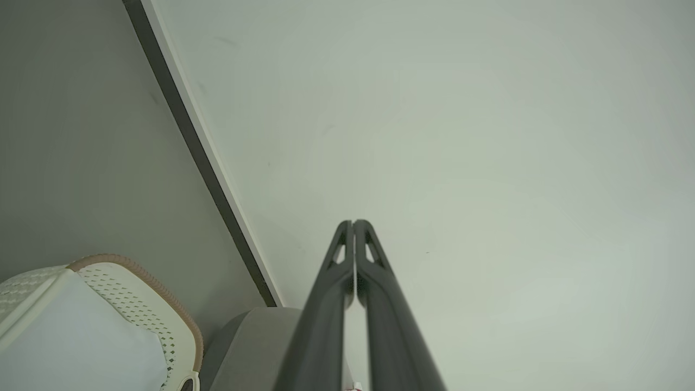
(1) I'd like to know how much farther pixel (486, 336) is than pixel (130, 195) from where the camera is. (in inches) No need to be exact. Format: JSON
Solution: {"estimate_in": 19}
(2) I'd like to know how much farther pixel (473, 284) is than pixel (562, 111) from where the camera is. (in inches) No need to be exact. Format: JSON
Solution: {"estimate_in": 12}
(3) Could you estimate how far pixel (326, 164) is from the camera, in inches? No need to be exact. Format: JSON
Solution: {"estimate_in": 27}
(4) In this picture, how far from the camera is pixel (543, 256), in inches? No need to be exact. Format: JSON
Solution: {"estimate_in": 31}
